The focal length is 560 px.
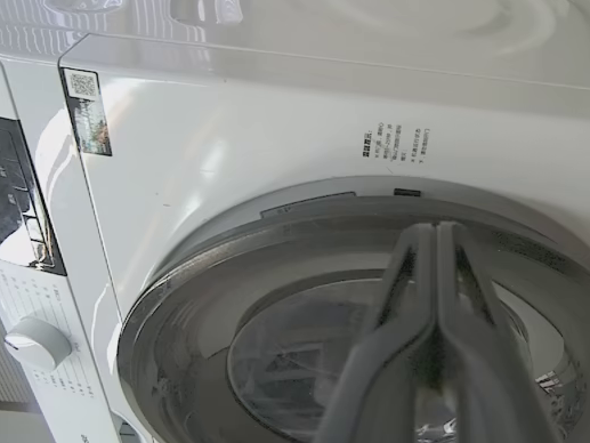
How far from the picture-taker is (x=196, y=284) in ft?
1.483

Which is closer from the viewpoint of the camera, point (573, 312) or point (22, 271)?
point (573, 312)

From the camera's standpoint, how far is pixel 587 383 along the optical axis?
0.449 m

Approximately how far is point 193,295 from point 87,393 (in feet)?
0.824

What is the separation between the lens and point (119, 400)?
2.073 feet

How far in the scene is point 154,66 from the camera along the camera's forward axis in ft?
1.394

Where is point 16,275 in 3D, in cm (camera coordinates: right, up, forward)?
(-24.1, -4.7, 55.8)

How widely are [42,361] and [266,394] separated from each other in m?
0.220

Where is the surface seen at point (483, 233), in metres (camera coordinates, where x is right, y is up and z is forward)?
(0.132, -0.009, 0.384)

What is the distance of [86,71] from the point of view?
42.6cm

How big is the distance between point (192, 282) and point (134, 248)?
0.272ft

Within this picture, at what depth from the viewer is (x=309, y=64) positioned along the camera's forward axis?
432 mm

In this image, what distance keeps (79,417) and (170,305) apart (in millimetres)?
278

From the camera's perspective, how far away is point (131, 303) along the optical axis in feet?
1.784

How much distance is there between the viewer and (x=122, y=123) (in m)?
0.442

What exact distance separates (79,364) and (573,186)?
498 mm

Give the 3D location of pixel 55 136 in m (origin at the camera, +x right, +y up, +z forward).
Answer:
(-0.175, 0.064, 0.460)

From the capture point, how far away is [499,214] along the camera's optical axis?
0.403 m

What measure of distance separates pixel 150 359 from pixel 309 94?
10.32 inches
